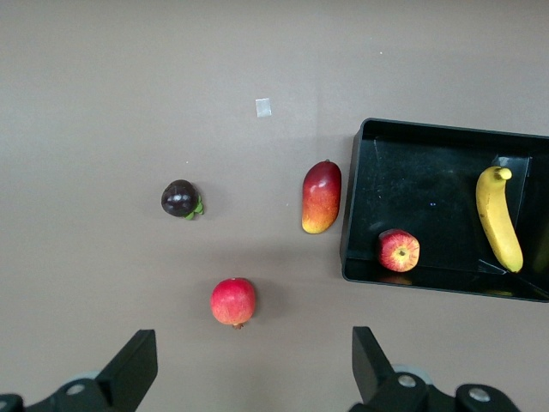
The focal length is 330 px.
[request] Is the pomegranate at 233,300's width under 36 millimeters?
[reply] nope
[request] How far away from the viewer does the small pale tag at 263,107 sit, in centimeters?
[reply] 56.7 centimeters
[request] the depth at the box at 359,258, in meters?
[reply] 0.596 meters
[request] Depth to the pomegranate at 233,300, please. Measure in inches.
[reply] 21.7 inches
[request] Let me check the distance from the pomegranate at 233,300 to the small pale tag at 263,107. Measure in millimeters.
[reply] 329 millimeters
